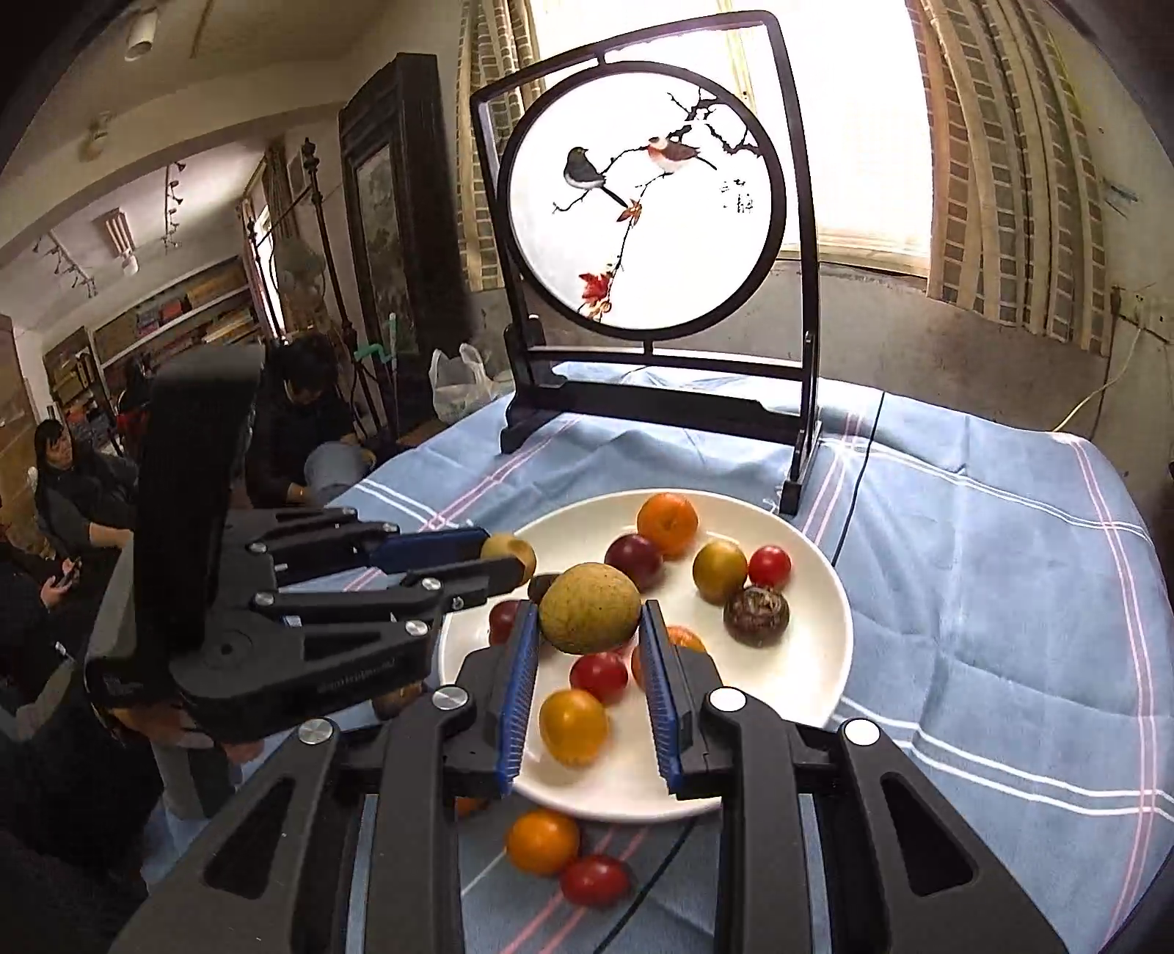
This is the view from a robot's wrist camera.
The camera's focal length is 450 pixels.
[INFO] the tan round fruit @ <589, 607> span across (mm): 27
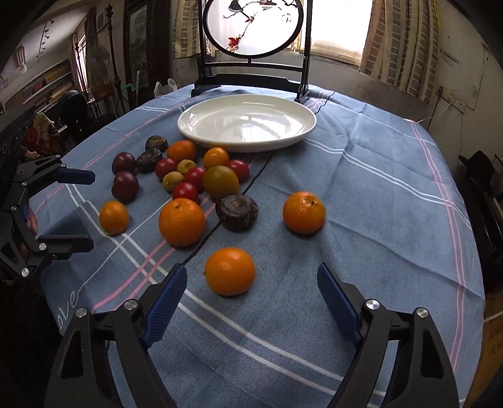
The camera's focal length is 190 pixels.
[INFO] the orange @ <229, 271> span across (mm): 38
